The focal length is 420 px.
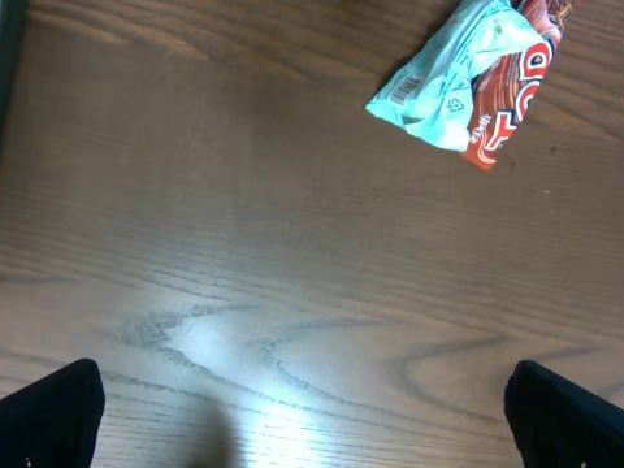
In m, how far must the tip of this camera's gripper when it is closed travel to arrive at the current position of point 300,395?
0.269

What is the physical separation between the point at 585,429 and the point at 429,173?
290mm

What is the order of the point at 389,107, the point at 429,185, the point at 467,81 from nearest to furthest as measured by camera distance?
the point at 467,81 < the point at 389,107 < the point at 429,185

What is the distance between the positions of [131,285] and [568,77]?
1.284 ft

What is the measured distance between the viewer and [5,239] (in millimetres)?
307

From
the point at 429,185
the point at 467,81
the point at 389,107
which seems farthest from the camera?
the point at 429,185

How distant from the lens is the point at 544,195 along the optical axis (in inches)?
14.07

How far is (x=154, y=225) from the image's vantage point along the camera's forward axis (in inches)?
12.59

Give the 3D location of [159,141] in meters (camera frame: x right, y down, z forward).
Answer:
(-0.115, -0.070, 0.315)

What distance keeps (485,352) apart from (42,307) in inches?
14.17

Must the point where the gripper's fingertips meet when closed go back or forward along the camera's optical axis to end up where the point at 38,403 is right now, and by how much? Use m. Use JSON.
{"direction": "back", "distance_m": 0.022}

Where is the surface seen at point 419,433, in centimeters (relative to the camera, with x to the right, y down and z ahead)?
(9.2, 17.1, 36.1)

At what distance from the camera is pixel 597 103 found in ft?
1.169

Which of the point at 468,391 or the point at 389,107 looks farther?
the point at 468,391

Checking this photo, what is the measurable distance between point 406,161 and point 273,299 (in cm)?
15.3

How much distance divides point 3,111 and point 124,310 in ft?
0.549

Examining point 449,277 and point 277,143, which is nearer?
point 277,143

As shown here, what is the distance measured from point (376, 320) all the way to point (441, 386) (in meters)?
0.083

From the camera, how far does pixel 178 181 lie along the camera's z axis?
0.319 meters

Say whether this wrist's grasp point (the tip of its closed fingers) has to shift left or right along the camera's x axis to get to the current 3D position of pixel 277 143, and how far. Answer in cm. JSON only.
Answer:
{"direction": "left", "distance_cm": 2.4}

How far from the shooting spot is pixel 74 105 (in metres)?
0.305

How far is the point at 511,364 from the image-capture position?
0.367 m

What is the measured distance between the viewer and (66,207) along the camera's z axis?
311mm

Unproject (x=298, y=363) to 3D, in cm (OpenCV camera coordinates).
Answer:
(-1.1, 10.5, 34.3)

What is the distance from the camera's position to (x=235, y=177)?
0.324 meters

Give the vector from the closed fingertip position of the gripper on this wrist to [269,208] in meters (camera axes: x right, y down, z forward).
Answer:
(-0.030, -0.054, 0.235)

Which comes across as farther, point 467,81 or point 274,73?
point 274,73
